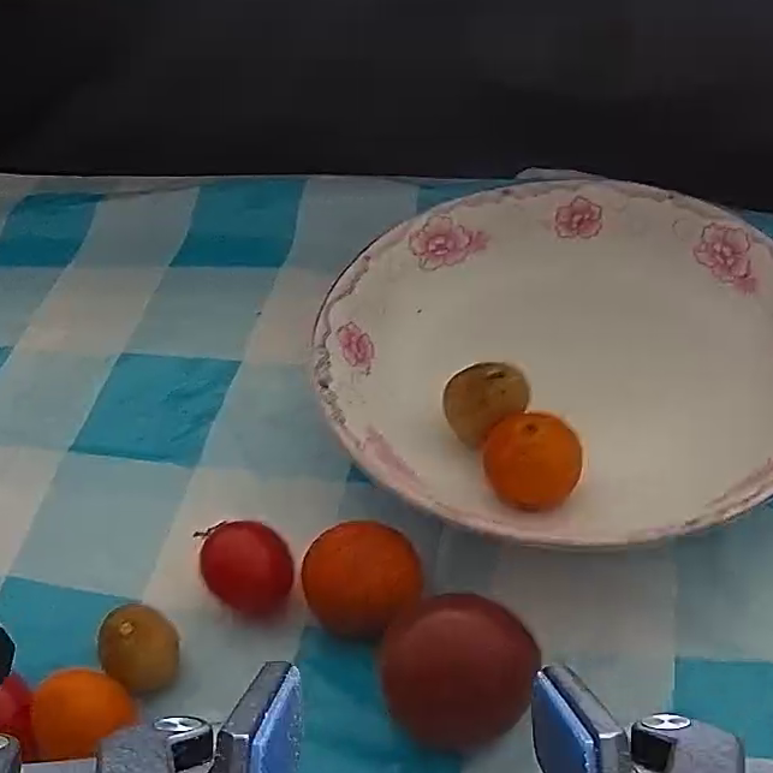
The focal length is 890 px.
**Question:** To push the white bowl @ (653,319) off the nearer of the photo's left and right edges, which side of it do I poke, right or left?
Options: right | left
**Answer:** left

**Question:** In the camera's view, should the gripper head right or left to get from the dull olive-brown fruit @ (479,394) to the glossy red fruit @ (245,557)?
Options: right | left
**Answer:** left

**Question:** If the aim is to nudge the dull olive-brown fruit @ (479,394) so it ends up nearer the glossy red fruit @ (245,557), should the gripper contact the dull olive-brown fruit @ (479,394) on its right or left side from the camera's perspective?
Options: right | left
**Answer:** right

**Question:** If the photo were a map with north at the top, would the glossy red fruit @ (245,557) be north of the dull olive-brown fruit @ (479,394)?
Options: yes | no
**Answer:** no

